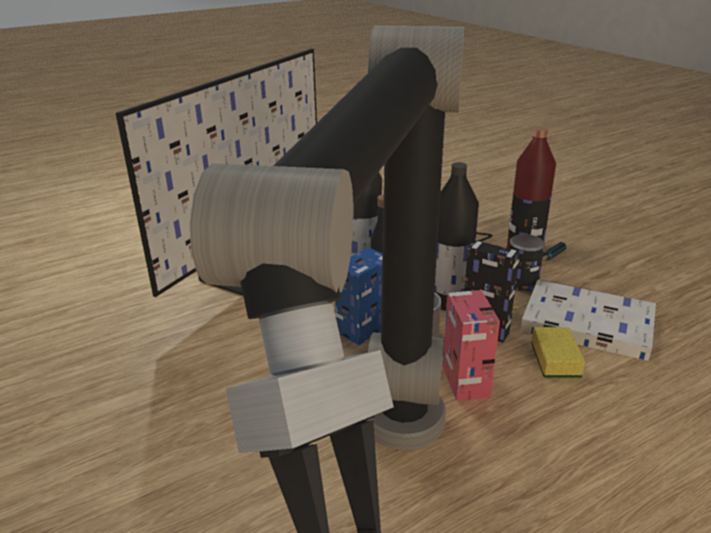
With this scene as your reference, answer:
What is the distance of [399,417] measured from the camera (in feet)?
3.33

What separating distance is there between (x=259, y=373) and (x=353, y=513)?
0.66 metres

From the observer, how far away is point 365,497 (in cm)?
53.5

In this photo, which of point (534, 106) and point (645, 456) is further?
point (534, 106)

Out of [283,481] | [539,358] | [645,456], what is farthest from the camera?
[539,358]

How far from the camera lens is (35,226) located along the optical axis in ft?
5.68

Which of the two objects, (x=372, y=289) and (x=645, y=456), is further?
(x=372, y=289)

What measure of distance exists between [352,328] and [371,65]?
592mm

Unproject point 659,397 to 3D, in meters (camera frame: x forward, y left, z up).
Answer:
(1.111, -0.530, -0.228)

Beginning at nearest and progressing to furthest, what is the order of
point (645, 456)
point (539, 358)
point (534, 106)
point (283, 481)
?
point (283, 481) < point (645, 456) < point (539, 358) < point (534, 106)

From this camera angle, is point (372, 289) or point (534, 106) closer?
point (372, 289)

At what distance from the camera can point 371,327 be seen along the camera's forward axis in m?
1.26

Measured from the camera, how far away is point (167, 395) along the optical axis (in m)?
1.13

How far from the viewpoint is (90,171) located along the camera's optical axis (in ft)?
6.83

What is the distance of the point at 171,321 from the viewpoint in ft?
4.38

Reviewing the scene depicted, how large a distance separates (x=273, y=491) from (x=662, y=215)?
52.47 inches

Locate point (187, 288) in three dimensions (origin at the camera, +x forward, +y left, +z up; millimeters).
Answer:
(1447, 382, -49)

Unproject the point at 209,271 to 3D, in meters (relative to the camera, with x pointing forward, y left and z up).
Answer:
(0.515, 0.118, -0.004)

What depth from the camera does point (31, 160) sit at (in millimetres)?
2185

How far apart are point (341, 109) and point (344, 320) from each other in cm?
67.0

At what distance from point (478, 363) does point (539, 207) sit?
1.770ft

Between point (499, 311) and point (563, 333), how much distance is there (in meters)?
0.13

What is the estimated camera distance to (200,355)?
1.23 m
